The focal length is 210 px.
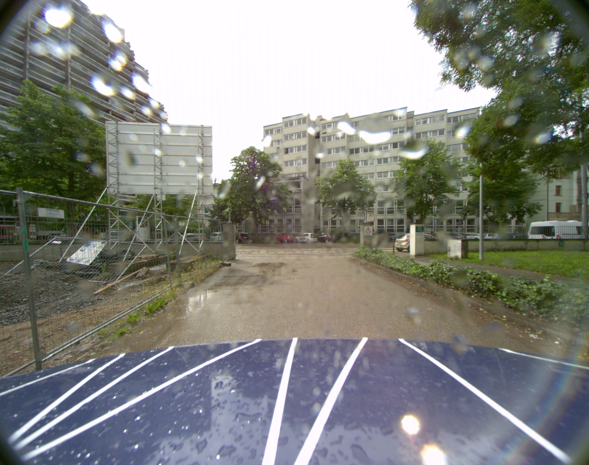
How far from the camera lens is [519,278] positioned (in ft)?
20.3

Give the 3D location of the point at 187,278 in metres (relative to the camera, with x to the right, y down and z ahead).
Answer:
(-3.47, 1.42, 6.63)

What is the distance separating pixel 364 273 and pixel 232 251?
661 centimetres

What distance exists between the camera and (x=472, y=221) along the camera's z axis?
42.5 meters

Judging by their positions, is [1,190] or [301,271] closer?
[301,271]

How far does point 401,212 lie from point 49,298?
46.7 meters

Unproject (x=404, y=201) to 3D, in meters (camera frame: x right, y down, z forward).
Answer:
(19.23, -5.78, 36.50)

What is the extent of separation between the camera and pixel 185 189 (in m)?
10.3

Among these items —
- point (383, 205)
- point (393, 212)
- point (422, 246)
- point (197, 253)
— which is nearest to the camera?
point (197, 253)

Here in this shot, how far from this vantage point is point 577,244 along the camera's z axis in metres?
12.5

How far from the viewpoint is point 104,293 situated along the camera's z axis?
222 inches

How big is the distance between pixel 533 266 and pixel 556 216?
5603 cm

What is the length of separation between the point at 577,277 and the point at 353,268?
6153 mm

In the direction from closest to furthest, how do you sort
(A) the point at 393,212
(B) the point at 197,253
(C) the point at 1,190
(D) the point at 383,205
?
1. (B) the point at 197,253
2. (C) the point at 1,190
3. (A) the point at 393,212
4. (D) the point at 383,205

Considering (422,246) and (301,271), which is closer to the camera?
(301,271)

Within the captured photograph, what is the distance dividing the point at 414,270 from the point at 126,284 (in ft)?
30.5

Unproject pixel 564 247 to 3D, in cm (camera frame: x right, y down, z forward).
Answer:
(1609, 76, 1237)

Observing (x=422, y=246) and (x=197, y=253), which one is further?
(x=422, y=246)

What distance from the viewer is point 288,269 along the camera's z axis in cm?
881

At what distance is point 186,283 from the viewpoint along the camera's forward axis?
598 centimetres

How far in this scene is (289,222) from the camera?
4560 centimetres

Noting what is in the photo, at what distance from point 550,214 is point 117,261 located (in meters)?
67.2

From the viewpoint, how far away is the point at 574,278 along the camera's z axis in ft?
19.0
